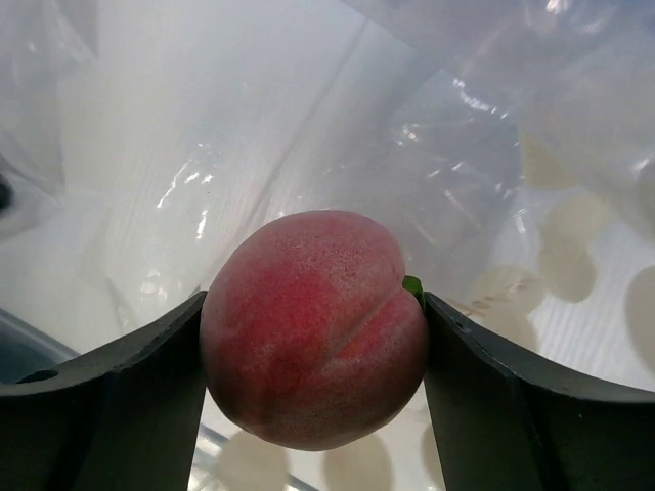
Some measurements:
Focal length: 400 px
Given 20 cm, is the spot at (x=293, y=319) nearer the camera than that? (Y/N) Y
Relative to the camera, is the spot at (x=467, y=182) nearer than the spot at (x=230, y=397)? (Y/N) N
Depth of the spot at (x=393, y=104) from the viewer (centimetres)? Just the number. 22.3
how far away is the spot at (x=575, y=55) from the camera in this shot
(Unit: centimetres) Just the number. 19.8
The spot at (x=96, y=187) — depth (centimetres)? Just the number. 28.1
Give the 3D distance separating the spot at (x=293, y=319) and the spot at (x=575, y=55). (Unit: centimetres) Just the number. 20.1
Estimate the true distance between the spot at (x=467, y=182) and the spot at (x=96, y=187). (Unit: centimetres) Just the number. 24.7
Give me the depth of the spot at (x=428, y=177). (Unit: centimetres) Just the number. 21.7
